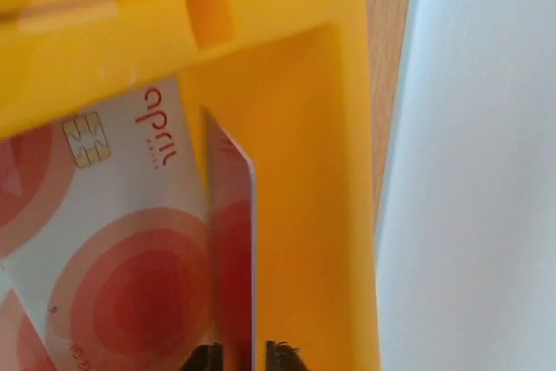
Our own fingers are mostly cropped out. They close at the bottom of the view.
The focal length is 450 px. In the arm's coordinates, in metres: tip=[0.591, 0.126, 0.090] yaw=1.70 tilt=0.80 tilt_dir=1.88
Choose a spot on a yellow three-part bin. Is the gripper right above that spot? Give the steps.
Yellow three-part bin: at (8, 33)
Where the gripper would land: (156, 311)
Offset right in the image ≈ -0.039 m
Offset up in the image ≈ 0.066 m
Image right, in the arm's axes = (cos(yaw), sin(yaw)) = (cos(1.70), sin(1.70)) = (-0.129, 0.992)
Image up, in the arm's axes = (-sin(yaw), cos(yaw)) = (-0.992, -0.129)
Move = offset right × image right + offset up × image up = -0.039 × (-0.129, 0.992) + 0.066 × (-0.992, -0.129) = (-0.060, -0.047) m
New position = tip + move = (0.591, 0.126) + (-0.060, -0.047) = (0.531, 0.079) m
Length of the move = √((-0.060)² + (-0.047)²) = 0.076 m
Lined up (within 0.02 m)? 0.076 ≥ 0.02, so no
